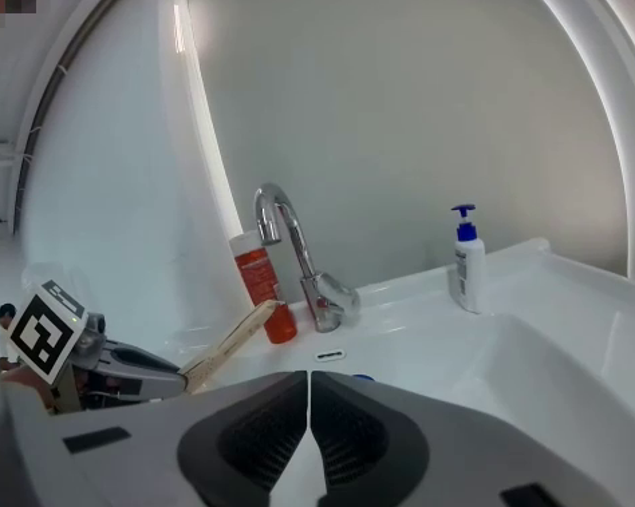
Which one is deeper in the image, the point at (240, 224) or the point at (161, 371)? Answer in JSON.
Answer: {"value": "point at (240, 224)"}
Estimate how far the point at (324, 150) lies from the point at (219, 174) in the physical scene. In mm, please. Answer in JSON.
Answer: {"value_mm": 325}
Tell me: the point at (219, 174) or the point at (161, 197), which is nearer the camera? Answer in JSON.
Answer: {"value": "point at (161, 197)"}
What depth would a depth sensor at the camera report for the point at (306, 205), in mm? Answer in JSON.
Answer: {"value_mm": 540}
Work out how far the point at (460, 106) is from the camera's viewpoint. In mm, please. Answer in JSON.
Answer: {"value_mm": 421}
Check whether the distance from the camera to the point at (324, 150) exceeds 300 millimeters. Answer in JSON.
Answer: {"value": true}
